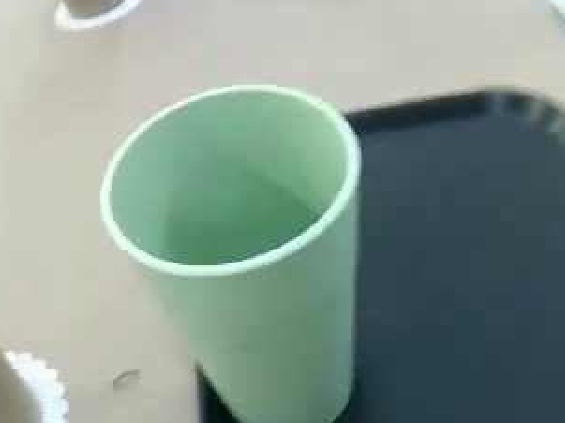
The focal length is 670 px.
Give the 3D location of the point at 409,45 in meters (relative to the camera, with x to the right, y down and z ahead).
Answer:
(0.100, -0.133, 0.519)

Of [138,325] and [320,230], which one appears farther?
[138,325]

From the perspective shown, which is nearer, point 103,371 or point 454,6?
point 103,371

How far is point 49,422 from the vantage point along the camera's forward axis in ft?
1.140

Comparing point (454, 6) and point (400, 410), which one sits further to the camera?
point (454, 6)

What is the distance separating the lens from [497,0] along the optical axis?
0.548 metres

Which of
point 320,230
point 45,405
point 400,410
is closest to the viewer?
point 320,230

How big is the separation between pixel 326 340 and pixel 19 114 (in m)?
0.402

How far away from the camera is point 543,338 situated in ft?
1.098

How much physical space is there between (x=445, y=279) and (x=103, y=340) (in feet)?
0.656

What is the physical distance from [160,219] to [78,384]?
155 mm

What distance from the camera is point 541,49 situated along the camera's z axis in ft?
1.632

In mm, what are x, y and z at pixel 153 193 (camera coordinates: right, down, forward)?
(-49, -7, 253)

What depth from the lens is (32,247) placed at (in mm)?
438

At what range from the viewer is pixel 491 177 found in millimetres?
413

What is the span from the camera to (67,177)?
479 mm

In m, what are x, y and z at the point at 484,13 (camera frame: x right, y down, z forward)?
(0.168, -0.170, 0.537)

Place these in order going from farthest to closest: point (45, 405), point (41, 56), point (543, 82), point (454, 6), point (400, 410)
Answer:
point (41, 56) > point (454, 6) > point (543, 82) > point (45, 405) > point (400, 410)

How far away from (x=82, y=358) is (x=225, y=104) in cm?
19.7

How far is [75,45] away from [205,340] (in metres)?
0.450

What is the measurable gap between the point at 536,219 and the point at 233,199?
201 millimetres

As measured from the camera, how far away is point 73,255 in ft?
1.402

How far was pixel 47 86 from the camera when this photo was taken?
56.3 centimetres
